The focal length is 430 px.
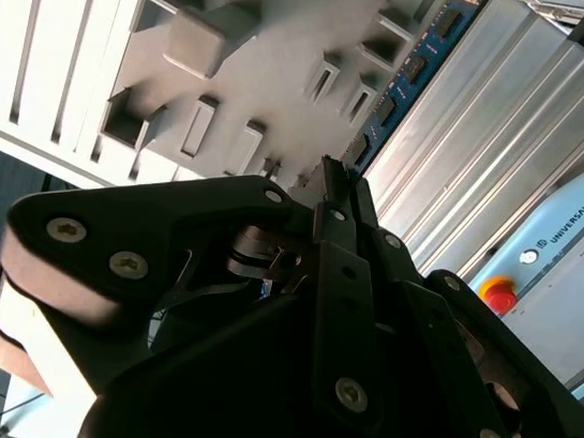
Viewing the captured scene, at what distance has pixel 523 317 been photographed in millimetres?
449

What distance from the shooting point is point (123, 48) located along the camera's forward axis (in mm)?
368

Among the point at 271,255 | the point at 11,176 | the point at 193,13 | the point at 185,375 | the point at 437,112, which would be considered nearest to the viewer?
the point at 185,375

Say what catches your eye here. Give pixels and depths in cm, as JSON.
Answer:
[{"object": "plate", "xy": [268, 41], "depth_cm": 35.1}]

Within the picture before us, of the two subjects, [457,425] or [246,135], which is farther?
[246,135]

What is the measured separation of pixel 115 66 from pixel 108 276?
0.359m

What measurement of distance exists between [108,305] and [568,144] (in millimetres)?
428

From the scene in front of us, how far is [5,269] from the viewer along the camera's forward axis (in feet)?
0.249

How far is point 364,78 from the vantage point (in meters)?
0.358

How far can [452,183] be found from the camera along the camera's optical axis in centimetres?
40.9

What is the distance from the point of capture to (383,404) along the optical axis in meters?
0.068

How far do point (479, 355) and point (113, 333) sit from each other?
86 mm

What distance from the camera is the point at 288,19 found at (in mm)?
341

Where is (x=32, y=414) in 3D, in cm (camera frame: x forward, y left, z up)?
(178.5, 107.3, -81.3)

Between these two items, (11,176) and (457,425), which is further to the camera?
(11,176)

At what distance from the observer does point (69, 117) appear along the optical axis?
0.408m

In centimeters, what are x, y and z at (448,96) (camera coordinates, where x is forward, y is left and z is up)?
(36.7, -13.8, 10.7)

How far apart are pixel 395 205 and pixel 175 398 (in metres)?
0.387
